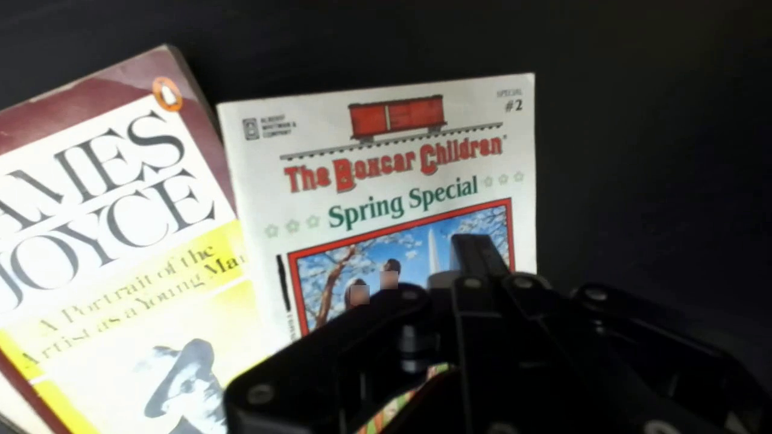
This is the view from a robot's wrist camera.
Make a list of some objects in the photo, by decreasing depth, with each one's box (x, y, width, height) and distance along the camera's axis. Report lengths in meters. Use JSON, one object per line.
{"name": "yellow white paperback book", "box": [217, 74, 319, 268], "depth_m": 0.177}
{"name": "yellow white paperback book", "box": [0, 46, 263, 388], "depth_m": 0.168}

